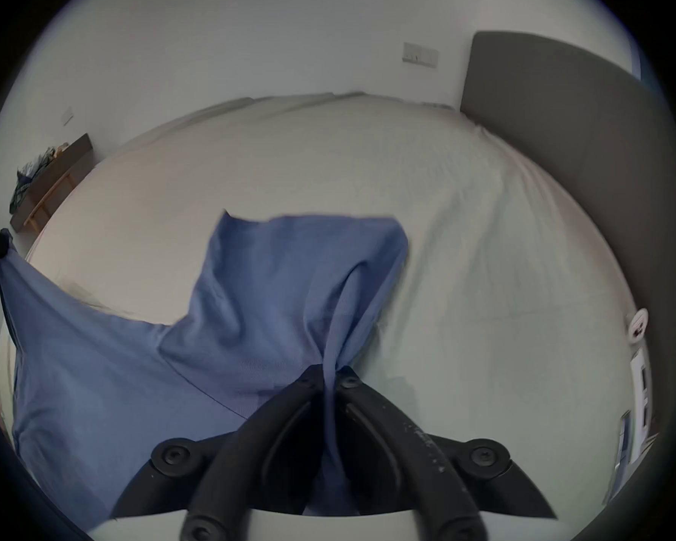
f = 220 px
<question>Compute the depth of the spot at pixel x=331, y=300 in camera coordinates. Use meters.</question>
<answer>0.147m.</answer>
<question>distance from the spot at pixel x=348, y=282 to the spot at pixel x=146, y=278? Use meters.</question>
<answer>0.227m.</answer>
<question>Figure out whether the spot at pixel x=393, y=417 or the spot at pixel x=159, y=379 is nearer the camera.</question>
<answer>The spot at pixel x=393, y=417.</answer>
<question>depth from camera for the spot at pixel x=318, y=143
Use meters.</question>
<answer>0.365m.</answer>
<question>In terms of depth, which comes first from the camera: the spot at pixel x=226, y=238 or the spot at pixel x=348, y=282?</question>
<answer>The spot at pixel x=348, y=282.</answer>
